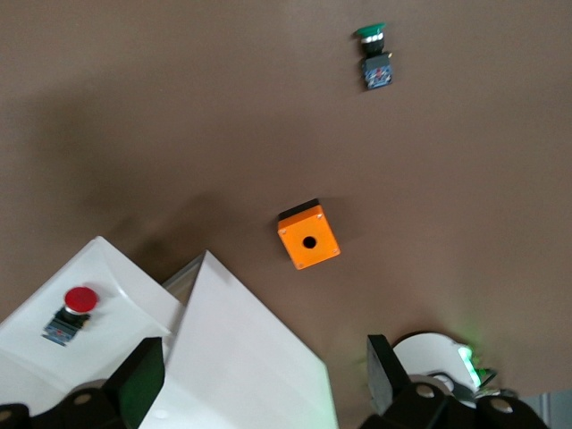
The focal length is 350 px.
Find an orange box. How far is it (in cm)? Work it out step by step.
Location: (305, 231)
Edge pixels: (294, 207), (318, 262)
Apparent span = sqrt((318 - 294)^2 + (262 - 207)^2) = 60 px
True span: about 9.8 cm
Distance from the camera = focal length * true span / apparent span = 350 * 9.8 / 60 = 57.2 cm
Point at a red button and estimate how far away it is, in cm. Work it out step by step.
Location: (80, 298)
Edge pixels: (80, 287), (80, 313)
Apparent span = 313 - 287 = 26 px
True span: about 3.2 cm
Distance from the camera = focal length * true span / apparent span = 350 * 3.2 / 26 = 43.1 cm
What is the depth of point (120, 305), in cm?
45.8
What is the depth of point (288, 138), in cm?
52.7
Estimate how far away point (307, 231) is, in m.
0.523
